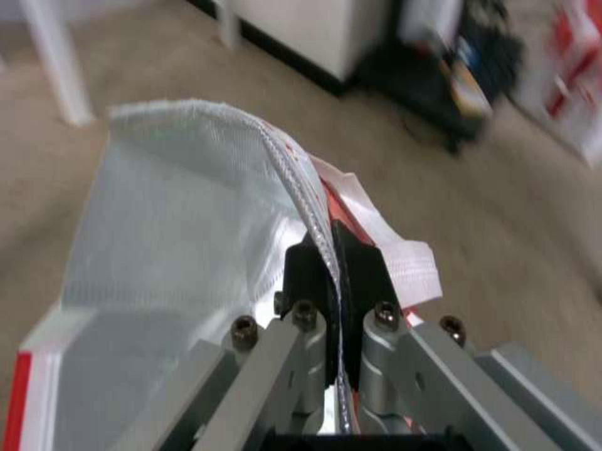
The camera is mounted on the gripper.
When the surface at column 189, row 72 and the surface at column 510, row 251 are compared by distance to the camera, the closer is the surface at column 510, row 251.
In camera coordinates, the surface at column 588, row 290 has a depth of 69 centimetres.
Of the surface at column 568, row 161 and the surface at column 586, row 389, the one farther from the camera is the surface at column 568, row 161.
The surface at column 116, row 46 and the surface at column 51, row 261 differ in depth, and the closer of them is the surface at column 51, row 261.
The surface at column 189, row 72 and the surface at column 586, row 389 sit about 117 centimetres from each other.
